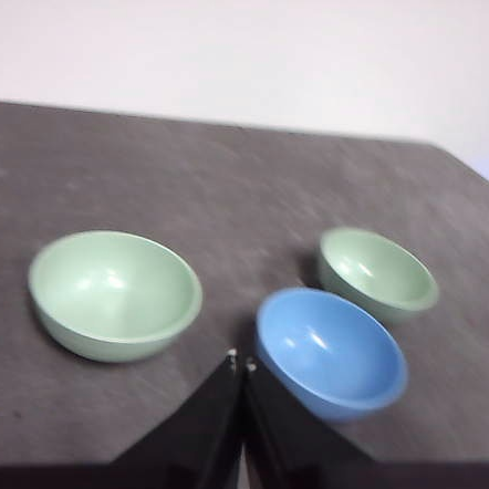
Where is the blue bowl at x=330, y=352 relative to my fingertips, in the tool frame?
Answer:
87 mm to the right, 181 mm down, 319 mm forward
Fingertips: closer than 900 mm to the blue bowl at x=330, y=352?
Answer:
yes
